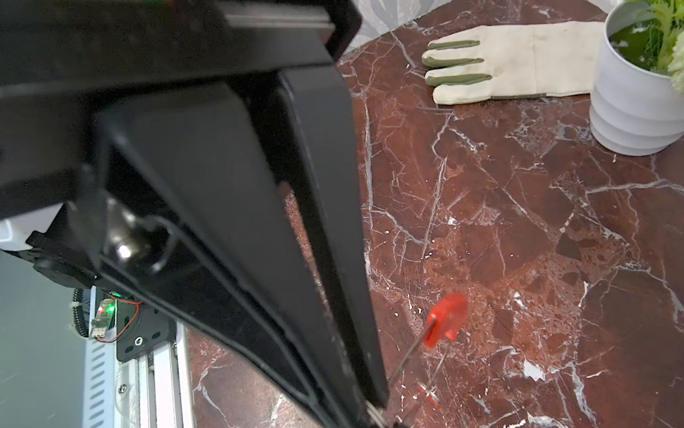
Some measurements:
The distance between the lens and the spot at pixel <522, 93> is 18.1in.
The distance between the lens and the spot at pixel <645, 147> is 13.9in.
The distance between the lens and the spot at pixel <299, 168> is 3.2in.
